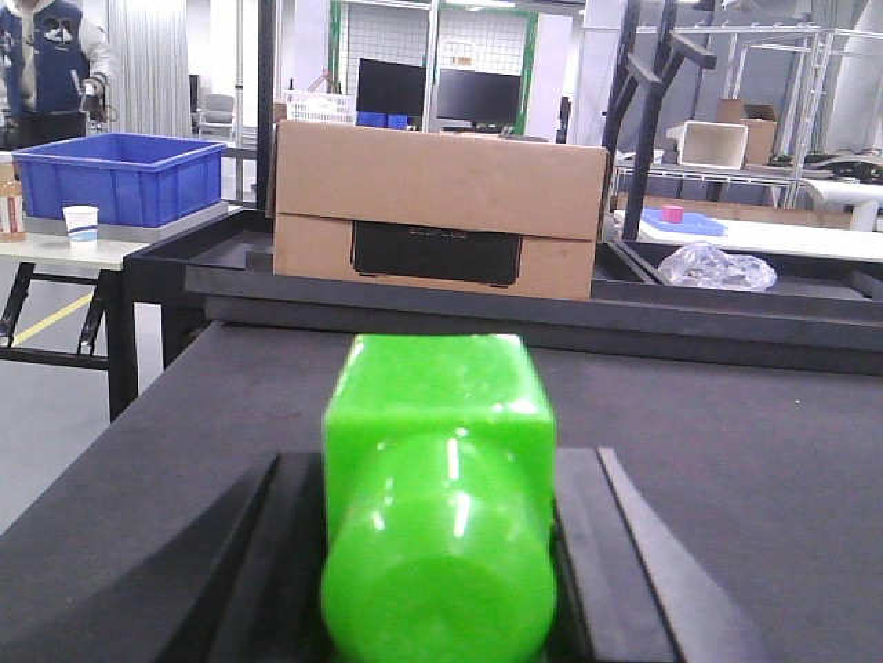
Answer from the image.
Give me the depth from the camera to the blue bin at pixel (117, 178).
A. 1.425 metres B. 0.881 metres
A. 1.425 metres
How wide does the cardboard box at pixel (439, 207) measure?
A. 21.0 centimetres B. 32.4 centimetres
A. 21.0 centimetres
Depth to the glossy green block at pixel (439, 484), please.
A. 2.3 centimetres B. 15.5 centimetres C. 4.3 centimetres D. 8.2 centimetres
D. 8.2 centimetres
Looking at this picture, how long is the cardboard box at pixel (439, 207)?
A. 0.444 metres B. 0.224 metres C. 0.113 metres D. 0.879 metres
A. 0.444 metres
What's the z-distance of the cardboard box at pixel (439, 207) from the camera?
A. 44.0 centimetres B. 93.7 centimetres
B. 93.7 centimetres
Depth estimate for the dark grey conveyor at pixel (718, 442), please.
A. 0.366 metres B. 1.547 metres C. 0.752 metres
C. 0.752 metres
